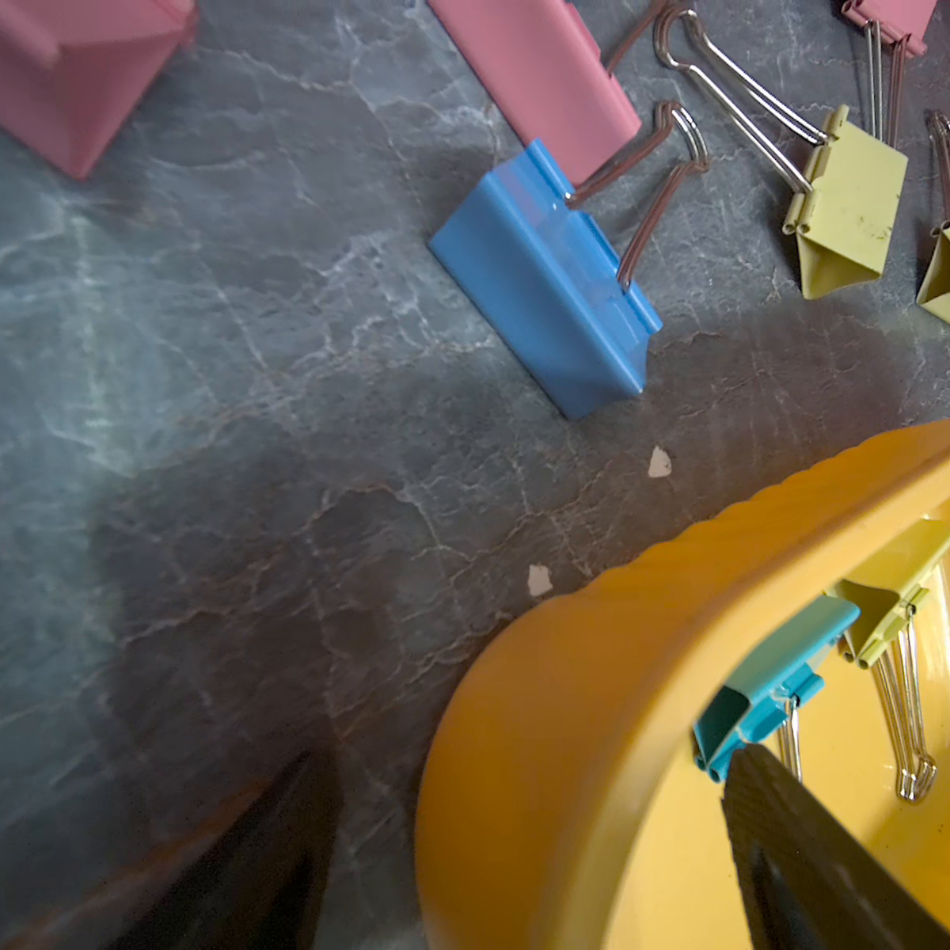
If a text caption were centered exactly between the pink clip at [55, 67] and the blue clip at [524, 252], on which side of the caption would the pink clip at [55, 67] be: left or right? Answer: left
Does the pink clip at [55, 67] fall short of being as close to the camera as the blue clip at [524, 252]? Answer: no
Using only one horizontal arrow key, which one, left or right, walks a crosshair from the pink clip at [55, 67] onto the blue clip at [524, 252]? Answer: right
